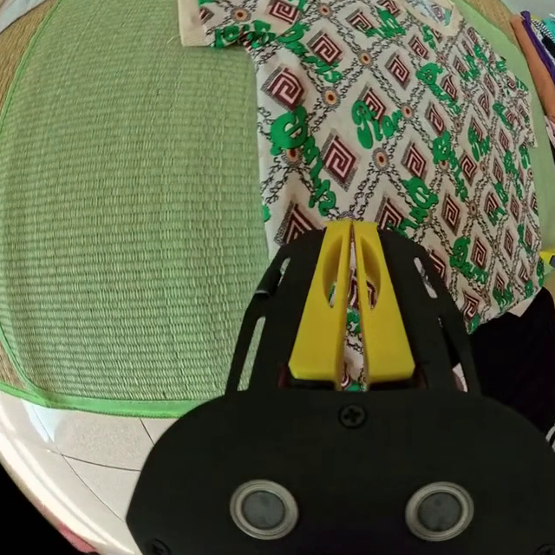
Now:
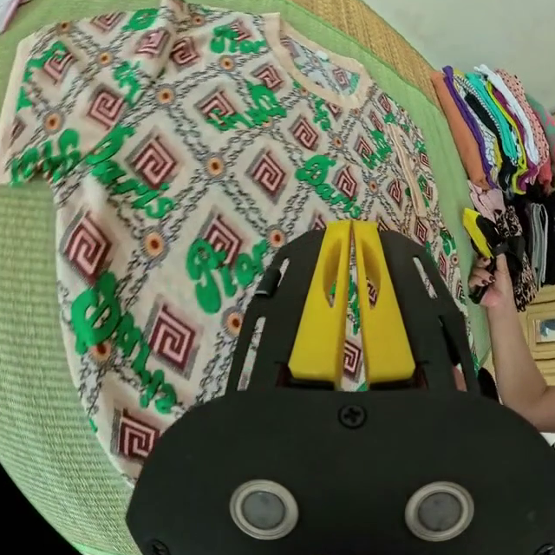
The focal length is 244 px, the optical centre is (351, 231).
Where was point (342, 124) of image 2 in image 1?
[443, 46]
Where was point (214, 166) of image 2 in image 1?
[365, 58]
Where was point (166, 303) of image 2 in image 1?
[338, 136]
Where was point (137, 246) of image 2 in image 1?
[319, 96]
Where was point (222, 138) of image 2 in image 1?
[368, 41]
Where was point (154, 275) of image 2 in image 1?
[330, 116]
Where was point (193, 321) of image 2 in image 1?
[355, 151]
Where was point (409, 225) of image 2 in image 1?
[495, 133]
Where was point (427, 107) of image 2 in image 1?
[508, 45]
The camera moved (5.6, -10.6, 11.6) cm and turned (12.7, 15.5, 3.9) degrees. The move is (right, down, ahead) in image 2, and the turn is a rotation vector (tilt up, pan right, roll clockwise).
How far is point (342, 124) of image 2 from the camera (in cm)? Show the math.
In image 1: (443, 46)
Lens distortion: too large to triangulate
Estimated depth ≈ 37.6 cm
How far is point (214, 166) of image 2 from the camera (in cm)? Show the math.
In image 1: (365, 58)
Lens distortion: too large to triangulate
Estimated depth ≈ 21.8 cm
